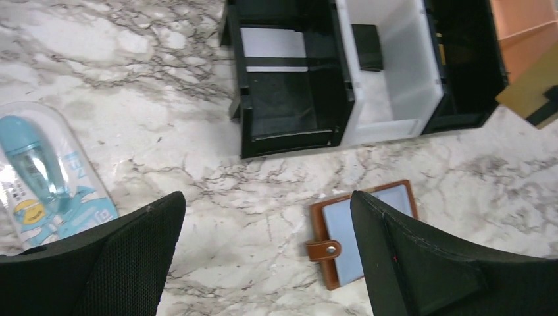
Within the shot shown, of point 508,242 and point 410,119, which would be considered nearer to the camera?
point 410,119

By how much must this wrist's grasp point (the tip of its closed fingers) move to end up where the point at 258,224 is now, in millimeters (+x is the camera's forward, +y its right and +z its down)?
(180, -19, 54)

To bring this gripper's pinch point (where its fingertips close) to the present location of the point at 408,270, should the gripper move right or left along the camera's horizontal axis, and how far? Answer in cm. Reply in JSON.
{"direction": "right", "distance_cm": 4.6}

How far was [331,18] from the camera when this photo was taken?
303 millimetres

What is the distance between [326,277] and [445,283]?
0.287 meters

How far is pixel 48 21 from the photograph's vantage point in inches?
11.38

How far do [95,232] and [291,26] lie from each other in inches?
13.55

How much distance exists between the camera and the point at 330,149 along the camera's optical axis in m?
0.369

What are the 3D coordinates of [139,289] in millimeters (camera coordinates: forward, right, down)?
(99, -50, 45)

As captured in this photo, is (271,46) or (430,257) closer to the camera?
(430,257)

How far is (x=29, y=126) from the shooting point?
0.260m

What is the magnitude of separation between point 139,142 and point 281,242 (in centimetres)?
19.2

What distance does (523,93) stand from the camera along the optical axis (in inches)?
11.50

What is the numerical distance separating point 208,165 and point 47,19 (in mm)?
220

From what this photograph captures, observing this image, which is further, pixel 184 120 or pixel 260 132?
pixel 260 132

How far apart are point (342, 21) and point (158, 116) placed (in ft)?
0.735

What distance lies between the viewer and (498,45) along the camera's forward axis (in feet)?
1.237

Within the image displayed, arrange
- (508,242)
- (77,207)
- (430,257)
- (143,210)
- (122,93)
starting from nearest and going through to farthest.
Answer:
(430,257), (143,210), (77,207), (122,93), (508,242)

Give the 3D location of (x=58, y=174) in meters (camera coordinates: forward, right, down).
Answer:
(0.271, -0.214, 0.012)

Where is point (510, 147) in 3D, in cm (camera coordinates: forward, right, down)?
(47.4, 38.5, -2.3)

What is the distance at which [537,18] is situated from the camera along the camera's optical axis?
0.429 metres

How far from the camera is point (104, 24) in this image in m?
0.305

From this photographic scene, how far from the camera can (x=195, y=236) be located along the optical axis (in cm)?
30.7

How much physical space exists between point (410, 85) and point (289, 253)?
0.856ft

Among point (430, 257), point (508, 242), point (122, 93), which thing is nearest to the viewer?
point (430, 257)

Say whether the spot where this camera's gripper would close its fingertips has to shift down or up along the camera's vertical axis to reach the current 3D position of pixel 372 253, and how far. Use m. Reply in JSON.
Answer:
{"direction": "down", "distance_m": 0.019}

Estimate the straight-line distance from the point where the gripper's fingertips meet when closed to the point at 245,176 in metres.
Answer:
0.185
